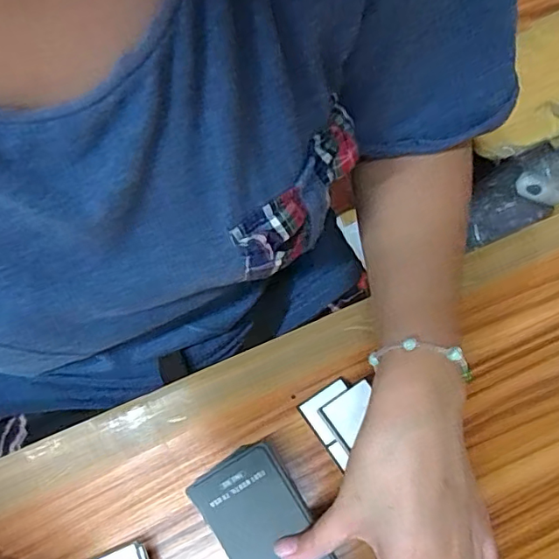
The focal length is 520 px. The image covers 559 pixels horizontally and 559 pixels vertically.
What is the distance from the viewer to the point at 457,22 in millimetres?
268

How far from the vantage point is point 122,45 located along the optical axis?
0.18 meters

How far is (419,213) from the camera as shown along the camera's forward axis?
319mm

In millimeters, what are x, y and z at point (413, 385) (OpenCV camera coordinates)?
(67, 54, 253)

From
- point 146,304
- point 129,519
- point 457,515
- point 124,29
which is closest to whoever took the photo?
point 124,29

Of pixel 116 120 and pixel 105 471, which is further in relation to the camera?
pixel 105 471

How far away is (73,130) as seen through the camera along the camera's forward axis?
19.8 centimetres

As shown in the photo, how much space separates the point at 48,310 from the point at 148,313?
0.05 meters

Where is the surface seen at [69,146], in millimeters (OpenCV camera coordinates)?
(-76, -46, 201)

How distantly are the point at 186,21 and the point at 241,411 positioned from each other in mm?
233

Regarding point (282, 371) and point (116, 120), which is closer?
point (116, 120)

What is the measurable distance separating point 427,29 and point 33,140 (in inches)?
7.02

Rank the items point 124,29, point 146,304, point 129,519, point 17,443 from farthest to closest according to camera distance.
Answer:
point 17,443, point 129,519, point 146,304, point 124,29

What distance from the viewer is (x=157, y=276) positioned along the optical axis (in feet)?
0.85

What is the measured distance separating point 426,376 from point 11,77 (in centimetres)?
20.8

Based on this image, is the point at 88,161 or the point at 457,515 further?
the point at 457,515

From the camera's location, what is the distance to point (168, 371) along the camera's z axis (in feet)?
1.35

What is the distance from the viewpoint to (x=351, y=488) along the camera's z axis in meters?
0.25

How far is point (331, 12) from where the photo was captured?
0.670 ft

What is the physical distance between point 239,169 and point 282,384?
0.563ft

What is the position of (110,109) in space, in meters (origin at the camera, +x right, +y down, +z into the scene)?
(-0.059, -0.057, 0.196)

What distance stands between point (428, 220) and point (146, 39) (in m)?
0.19

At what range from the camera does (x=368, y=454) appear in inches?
9.80
